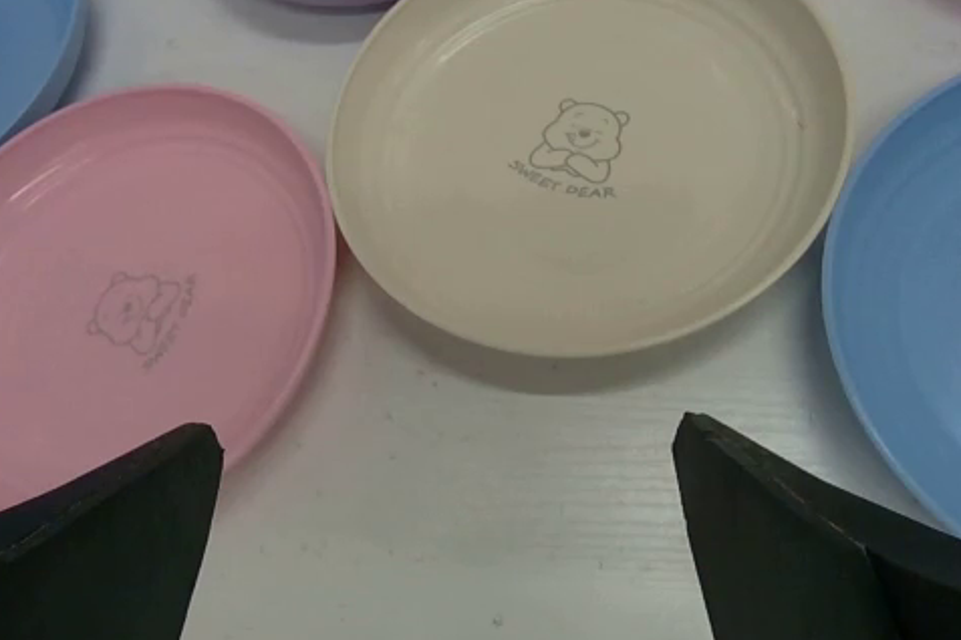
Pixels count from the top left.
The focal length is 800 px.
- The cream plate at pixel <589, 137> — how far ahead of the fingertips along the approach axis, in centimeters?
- 18.9 centimeters
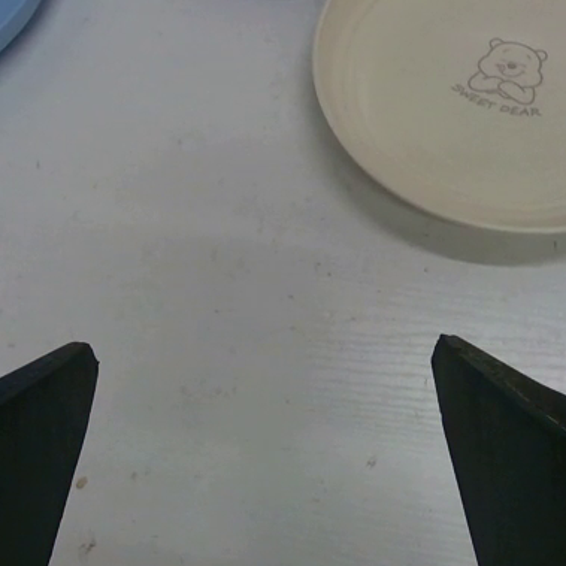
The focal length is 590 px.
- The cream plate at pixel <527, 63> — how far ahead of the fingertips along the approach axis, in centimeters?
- 19.9 centimeters
